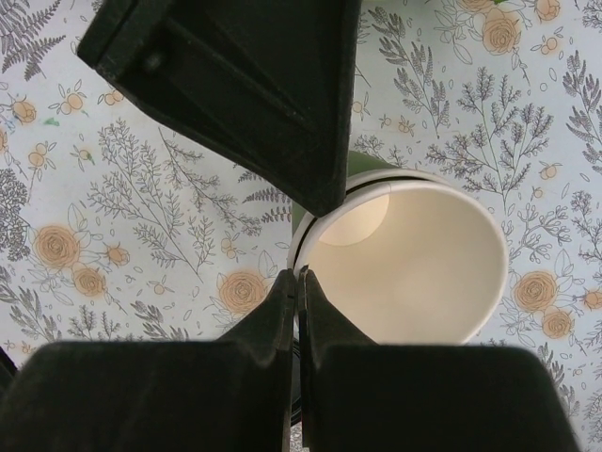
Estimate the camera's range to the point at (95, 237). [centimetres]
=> 33cm from the camera.
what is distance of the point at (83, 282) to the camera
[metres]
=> The camera is 0.34m from the point at (83, 282).
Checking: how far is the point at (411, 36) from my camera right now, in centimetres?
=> Roughly 29cm from the viewpoint.
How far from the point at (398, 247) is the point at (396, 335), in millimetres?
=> ~46mm
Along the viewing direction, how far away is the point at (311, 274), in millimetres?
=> Depth: 138mm.
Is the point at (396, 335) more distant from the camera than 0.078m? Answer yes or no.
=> yes
